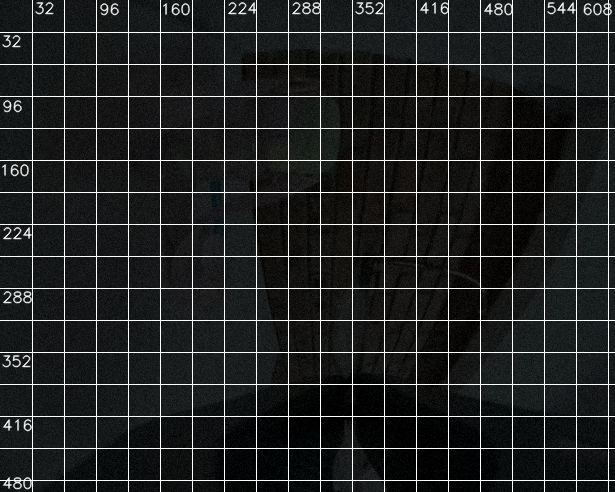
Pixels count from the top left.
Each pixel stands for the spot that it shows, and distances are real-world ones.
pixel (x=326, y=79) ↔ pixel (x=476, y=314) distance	31.6 inches
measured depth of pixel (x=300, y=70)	14.2 inches
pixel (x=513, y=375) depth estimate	20.1 inches
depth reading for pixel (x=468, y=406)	1.9 inches
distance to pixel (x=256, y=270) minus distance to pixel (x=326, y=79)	6.8 inches
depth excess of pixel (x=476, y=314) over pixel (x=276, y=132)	17.3 inches
